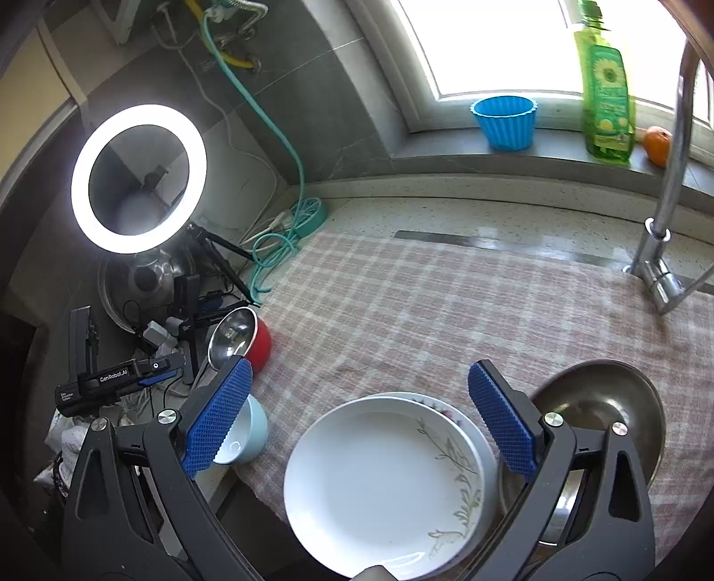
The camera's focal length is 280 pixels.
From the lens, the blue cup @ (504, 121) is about 0.305 metres away.
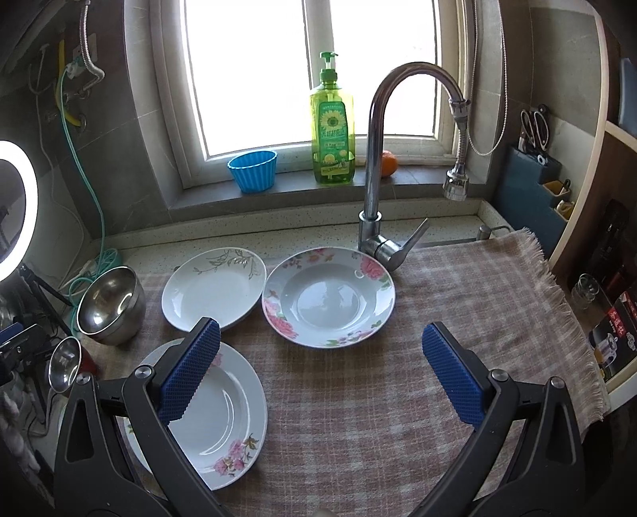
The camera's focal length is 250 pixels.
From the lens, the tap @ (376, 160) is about 0.314 metres away.
